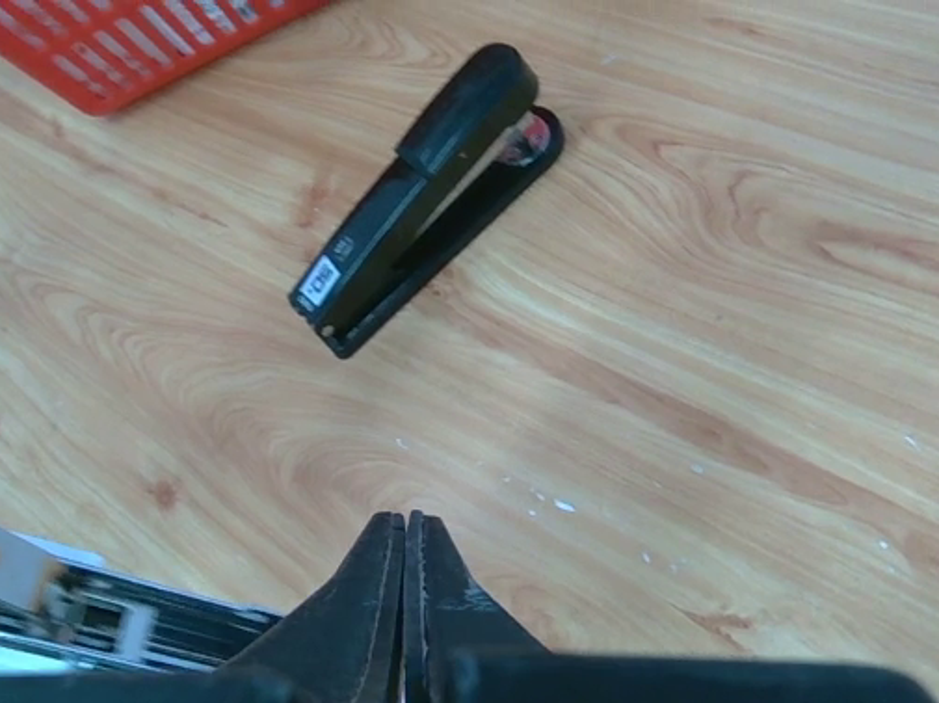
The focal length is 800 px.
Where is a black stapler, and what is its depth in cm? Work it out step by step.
Position in the image: (478, 147)
Edge pixels: (305, 317), (537, 85)
Size in the image = √((537 − 305)² + (317 − 85)²) = 328 px
Real size ≈ 14.0 cm
Distance from the camera = focal length × real size ÷ size in the image = 800 × 14.0 ÷ 328 = 34.1 cm
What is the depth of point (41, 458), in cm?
43.4
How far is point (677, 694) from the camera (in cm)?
3.4
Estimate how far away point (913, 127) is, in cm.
32.2
